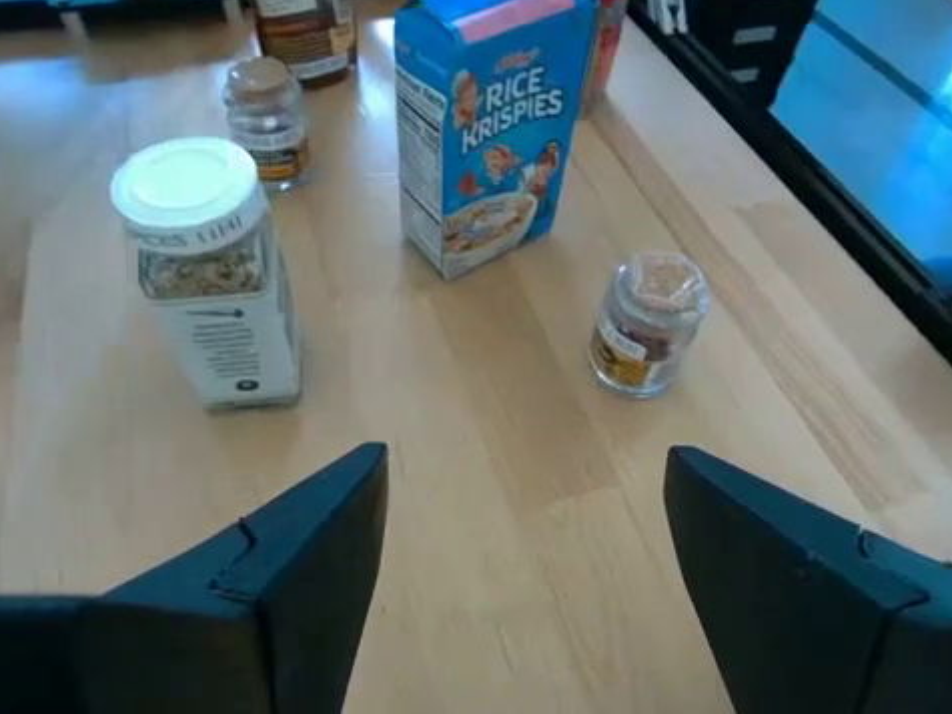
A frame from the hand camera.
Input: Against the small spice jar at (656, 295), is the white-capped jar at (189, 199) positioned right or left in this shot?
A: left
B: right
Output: A
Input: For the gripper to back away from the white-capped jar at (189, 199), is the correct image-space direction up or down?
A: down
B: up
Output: A
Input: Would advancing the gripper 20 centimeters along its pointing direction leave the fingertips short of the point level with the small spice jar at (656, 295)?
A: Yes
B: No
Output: B
